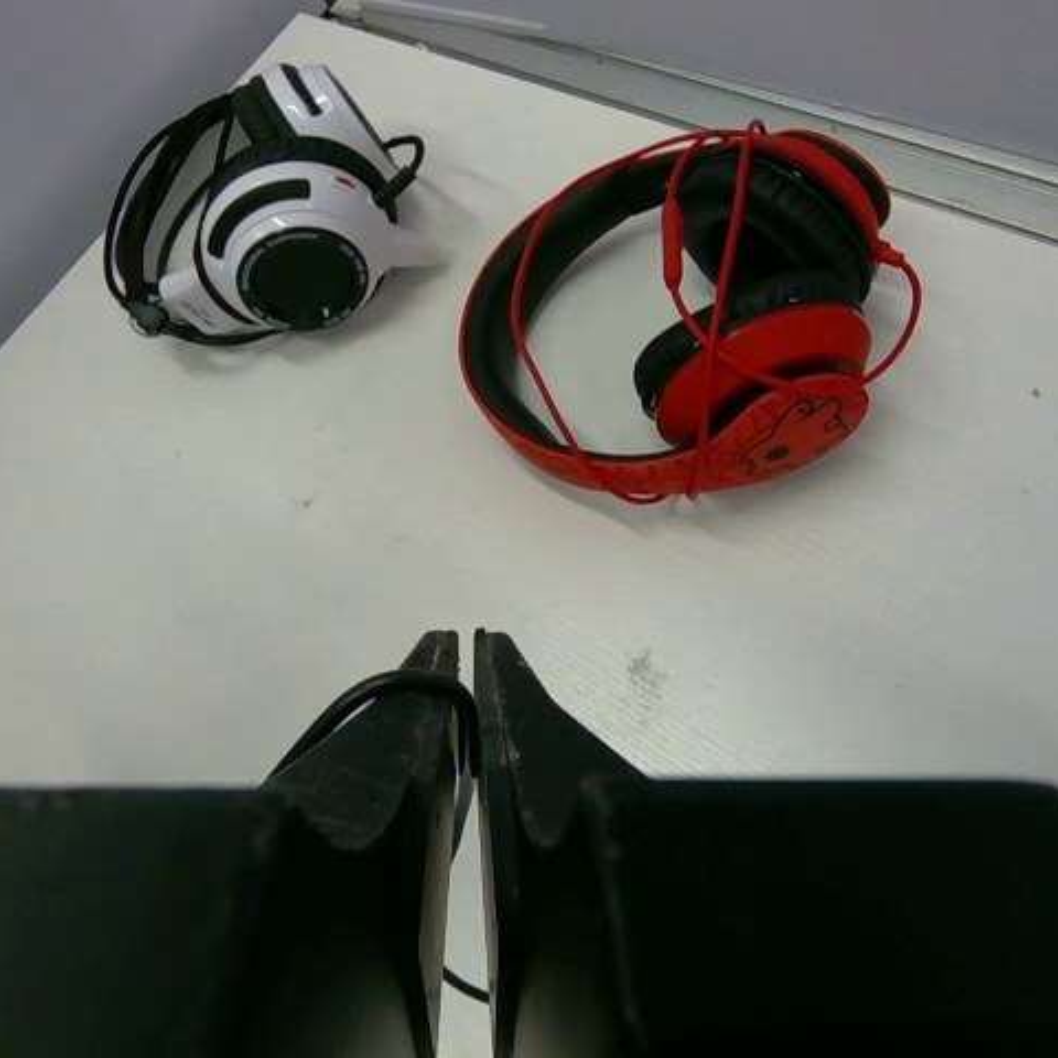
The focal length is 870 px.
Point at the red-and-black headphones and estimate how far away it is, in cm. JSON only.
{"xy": [752, 386], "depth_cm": 31.3}
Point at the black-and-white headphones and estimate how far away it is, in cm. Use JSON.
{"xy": [287, 232], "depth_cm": 41.3}
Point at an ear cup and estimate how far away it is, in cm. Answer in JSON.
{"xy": [796, 230], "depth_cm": 32.7}
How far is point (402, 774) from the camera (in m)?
0.08
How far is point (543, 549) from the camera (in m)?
0.39
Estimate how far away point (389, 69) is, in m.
0.57
